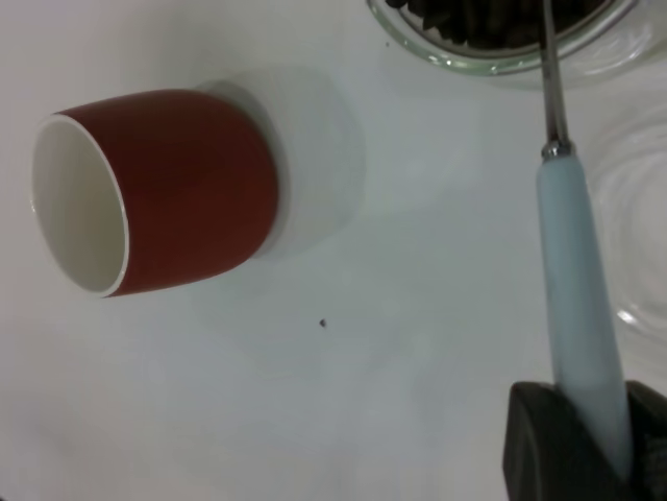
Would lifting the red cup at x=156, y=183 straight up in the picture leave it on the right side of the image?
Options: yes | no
no
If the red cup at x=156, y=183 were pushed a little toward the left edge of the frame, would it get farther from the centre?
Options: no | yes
yes
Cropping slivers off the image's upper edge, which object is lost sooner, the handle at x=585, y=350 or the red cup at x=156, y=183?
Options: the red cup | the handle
the red cup
